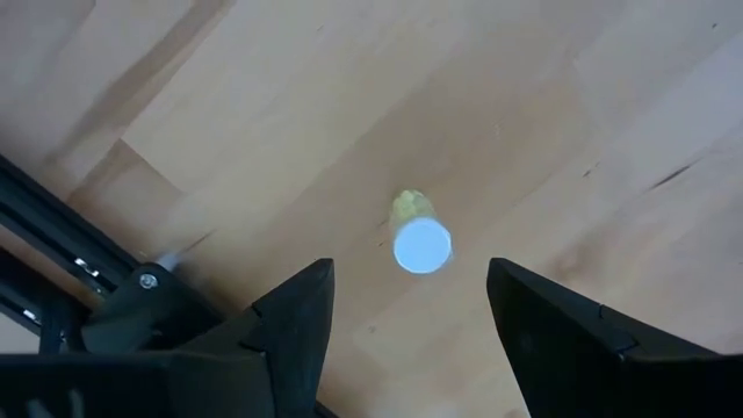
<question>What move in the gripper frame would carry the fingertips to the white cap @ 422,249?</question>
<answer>1.2 centimeters to the right, 2.2 centimeters down, 6.5 centimeters forward</answer>
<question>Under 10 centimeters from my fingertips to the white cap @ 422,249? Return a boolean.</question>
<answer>True</answer>
